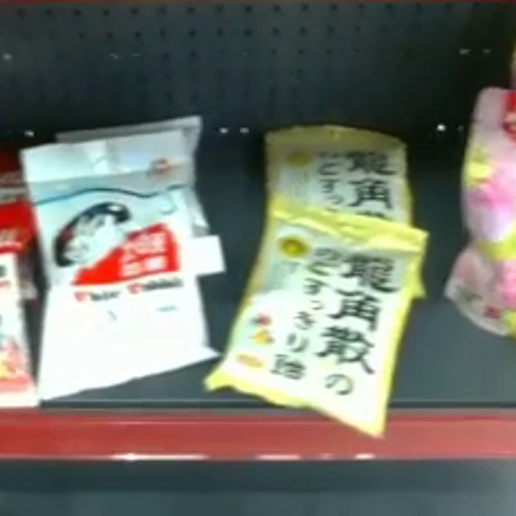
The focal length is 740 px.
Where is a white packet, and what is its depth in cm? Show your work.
Location: (113, 245)
Opposite edges: (101, 142), (126, 379)
Apparent size = sqrt((126 - 101)^2 + (379 - 142)^2) = 238 px
Actual size: about 20.8 cm
Depth = focal length * actual size / apparent size = 740 * 20.8 / 238 = 64.7 cm
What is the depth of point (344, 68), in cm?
69.3
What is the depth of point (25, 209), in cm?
64.4
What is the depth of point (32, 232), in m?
0.628
